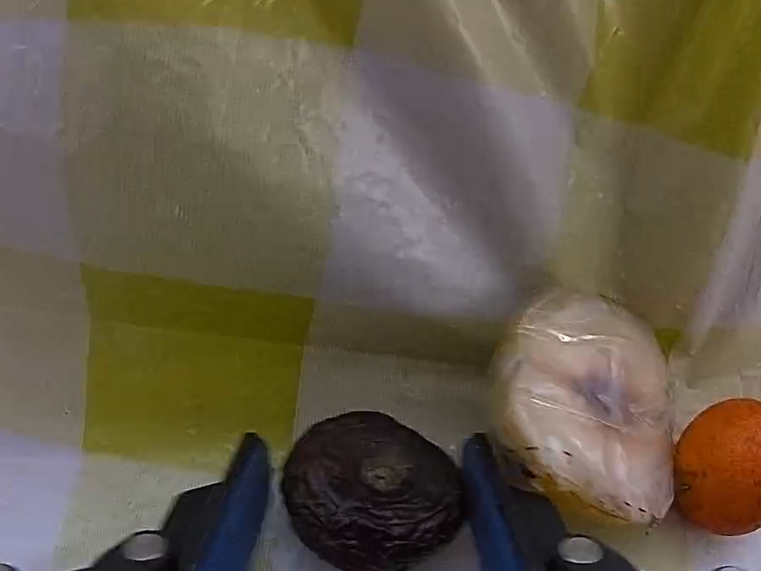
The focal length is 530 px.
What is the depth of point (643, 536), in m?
0.123
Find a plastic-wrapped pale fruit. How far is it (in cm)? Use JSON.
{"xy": [585, 402], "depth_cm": 11.6}
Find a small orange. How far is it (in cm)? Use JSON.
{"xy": [734, 466], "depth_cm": 10.6}
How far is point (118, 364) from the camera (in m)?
0.123
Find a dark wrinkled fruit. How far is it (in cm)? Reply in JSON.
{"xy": [374, 492], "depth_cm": 10.1}
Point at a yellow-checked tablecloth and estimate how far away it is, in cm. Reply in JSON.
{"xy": [197, 163], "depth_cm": 9.6}
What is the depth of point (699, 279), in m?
0.131
